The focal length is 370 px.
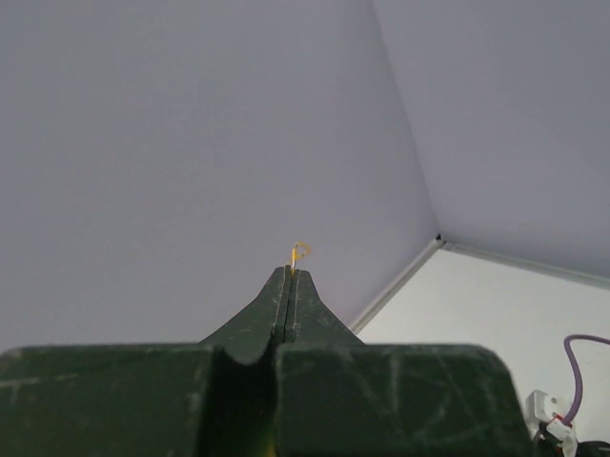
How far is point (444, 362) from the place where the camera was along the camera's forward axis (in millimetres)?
32

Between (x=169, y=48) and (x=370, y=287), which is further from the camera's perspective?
(x=370, y=287)

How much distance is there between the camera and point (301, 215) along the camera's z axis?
2.772 ft

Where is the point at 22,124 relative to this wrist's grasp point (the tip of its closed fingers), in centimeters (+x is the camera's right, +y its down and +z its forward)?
(-39.1, -16.9, 36.4)

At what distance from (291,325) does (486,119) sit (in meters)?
0.885

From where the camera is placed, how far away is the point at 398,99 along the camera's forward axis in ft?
3.131

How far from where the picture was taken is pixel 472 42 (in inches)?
29.46

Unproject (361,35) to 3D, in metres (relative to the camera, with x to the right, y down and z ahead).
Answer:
(0.123, -0.451, 0.842)

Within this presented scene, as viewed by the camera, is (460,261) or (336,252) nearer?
(336,252)

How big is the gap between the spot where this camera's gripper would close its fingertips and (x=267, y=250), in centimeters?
66.5

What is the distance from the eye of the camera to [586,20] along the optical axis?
0.598 metres

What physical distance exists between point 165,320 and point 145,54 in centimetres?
46.3

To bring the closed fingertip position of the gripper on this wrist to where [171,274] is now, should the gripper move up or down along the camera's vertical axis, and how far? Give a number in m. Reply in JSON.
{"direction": "down", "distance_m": 0.060}

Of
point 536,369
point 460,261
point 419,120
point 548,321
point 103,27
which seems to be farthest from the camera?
point 460,261

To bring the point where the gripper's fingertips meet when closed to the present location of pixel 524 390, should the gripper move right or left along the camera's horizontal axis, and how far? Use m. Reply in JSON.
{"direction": "right", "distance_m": 0.409}

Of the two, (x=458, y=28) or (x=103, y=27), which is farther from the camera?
(x=458, y=28)

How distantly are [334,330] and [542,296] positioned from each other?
0.922 metres

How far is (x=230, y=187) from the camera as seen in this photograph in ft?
2.386

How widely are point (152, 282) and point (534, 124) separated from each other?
31.98 inches

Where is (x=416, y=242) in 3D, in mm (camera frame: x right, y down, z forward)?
(326, 26, 1112)

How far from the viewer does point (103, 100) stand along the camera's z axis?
56.5 centimetres

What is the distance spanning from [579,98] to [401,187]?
17.39 inches

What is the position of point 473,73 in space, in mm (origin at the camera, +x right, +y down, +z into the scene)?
(351, -340, 786)

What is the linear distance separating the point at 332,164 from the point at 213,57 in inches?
13.52

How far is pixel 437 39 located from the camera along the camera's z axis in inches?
31.37

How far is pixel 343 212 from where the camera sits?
920mm

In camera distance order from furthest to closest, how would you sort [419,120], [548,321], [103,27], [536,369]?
[419,120], [548,321], [536,369], [103,27]
